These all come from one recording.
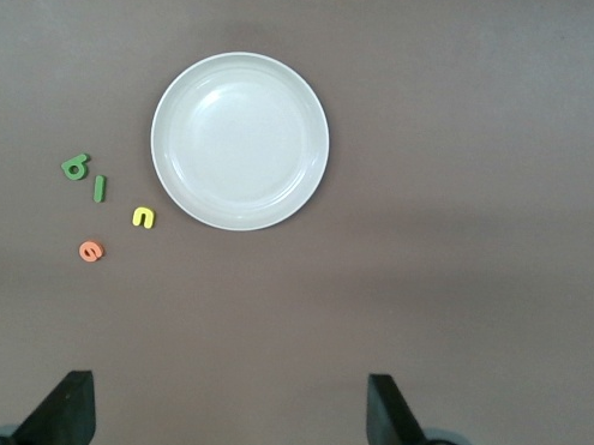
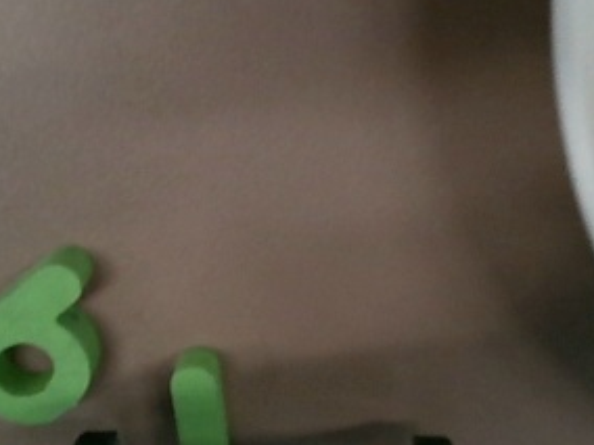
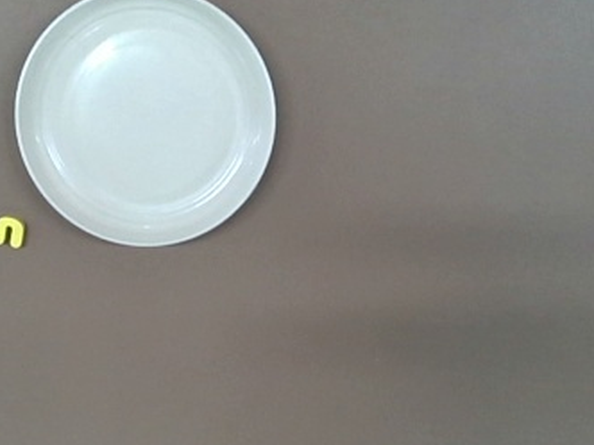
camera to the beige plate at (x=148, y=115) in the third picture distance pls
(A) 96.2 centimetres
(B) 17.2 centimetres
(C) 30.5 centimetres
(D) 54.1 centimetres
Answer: (D)
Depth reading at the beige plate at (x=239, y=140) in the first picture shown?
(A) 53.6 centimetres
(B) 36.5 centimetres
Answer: (A)
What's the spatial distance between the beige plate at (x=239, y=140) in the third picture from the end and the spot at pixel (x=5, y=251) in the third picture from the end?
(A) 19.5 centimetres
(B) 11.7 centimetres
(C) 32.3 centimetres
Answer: (C)
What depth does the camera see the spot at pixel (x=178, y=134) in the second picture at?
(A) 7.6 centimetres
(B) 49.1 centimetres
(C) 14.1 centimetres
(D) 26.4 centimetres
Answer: (C)
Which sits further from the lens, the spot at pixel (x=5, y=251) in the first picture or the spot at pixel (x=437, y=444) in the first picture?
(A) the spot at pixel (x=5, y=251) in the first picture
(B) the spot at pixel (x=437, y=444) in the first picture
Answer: (A)
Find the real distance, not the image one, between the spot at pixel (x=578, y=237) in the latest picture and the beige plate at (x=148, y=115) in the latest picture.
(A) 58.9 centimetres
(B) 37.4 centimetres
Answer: (B)
